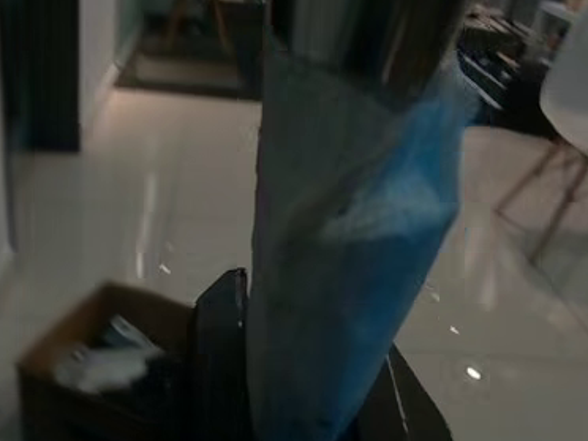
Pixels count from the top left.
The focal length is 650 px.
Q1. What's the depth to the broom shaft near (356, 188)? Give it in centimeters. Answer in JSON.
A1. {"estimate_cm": 14.7}

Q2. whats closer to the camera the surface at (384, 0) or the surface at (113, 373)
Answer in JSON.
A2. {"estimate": "surface at (384, 0)"}

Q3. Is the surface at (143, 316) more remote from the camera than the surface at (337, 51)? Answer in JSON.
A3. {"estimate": true}

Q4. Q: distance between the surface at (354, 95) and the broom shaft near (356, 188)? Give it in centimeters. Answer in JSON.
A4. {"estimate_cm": 2.1}

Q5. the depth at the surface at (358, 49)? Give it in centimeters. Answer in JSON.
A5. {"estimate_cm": 13.2}

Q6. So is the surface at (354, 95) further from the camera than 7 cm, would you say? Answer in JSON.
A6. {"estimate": true}

